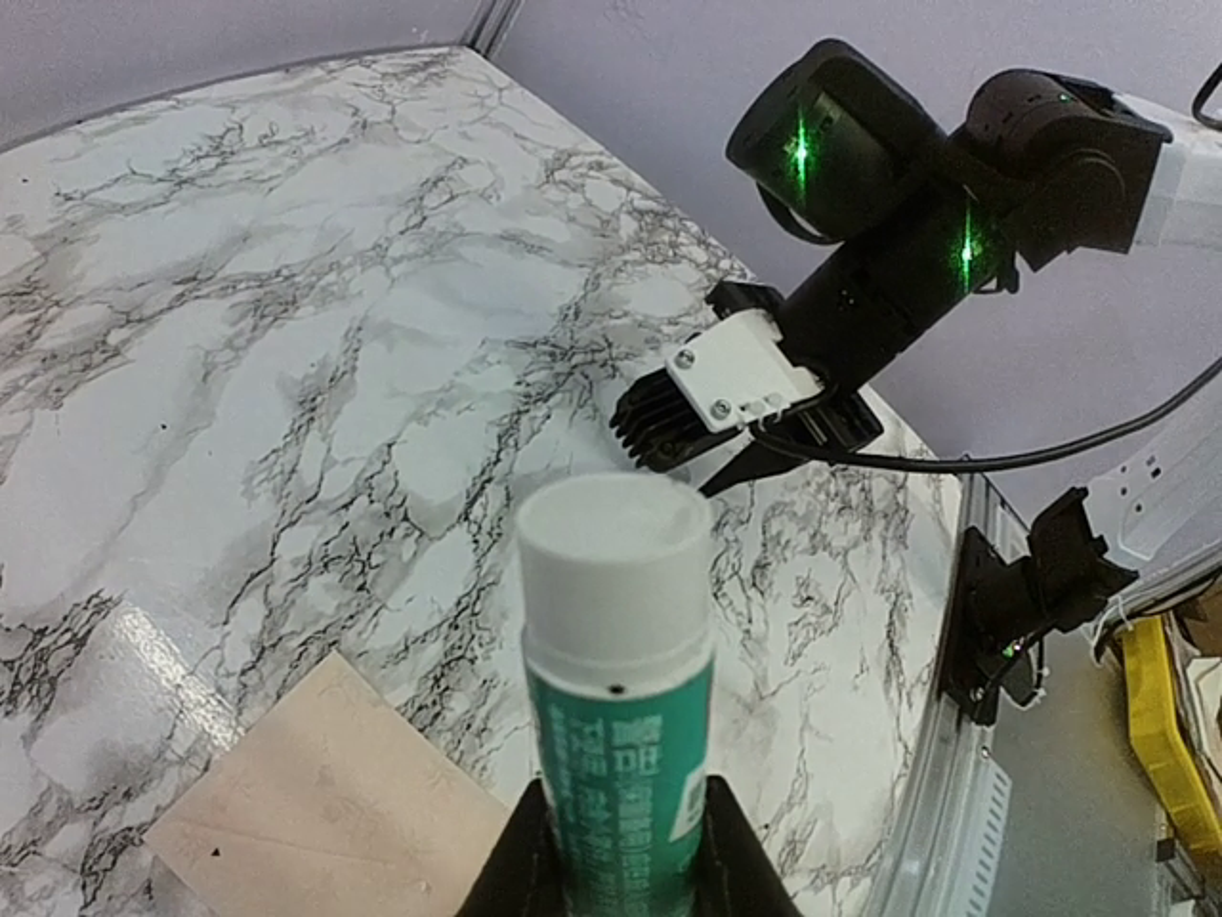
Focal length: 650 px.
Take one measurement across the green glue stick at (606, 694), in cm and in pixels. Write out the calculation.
Real size ≈ 1.7 cm
Endpoints: (530, 697), (712, 692)
Size in the image = sqrt((712 - 530)^2 + (697 - 692)^2) = 182 px
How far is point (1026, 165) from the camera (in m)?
0.194
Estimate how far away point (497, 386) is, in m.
0.357
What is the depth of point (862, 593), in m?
0.424
